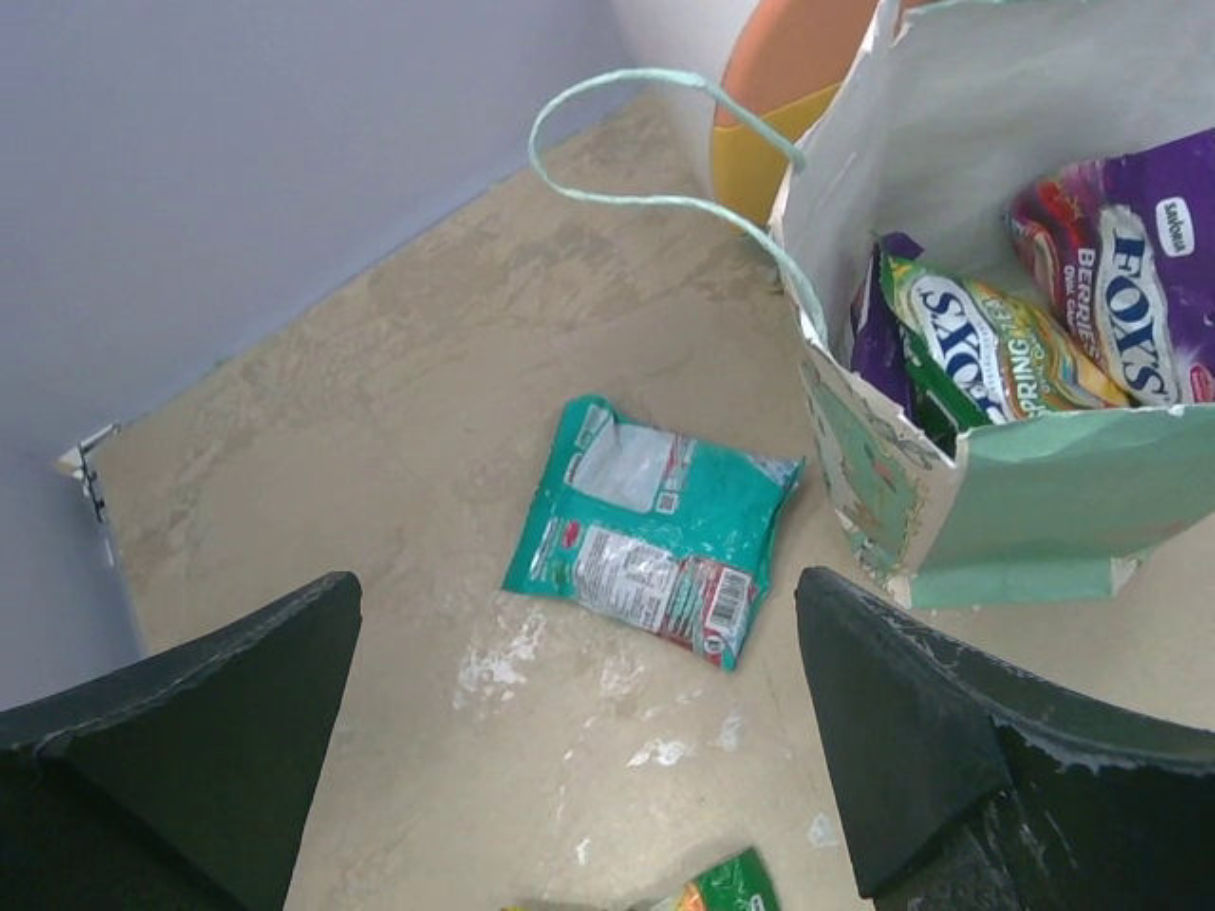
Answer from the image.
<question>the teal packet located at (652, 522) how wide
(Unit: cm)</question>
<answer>About 15.0cm.</answer>
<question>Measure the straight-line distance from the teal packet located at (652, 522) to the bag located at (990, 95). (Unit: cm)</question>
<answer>About 26.8cm.</answer>
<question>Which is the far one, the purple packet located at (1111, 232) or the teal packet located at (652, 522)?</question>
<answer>The teal packet.</answer>
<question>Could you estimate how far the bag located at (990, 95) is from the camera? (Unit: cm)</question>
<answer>About 31.1cm.</answer>
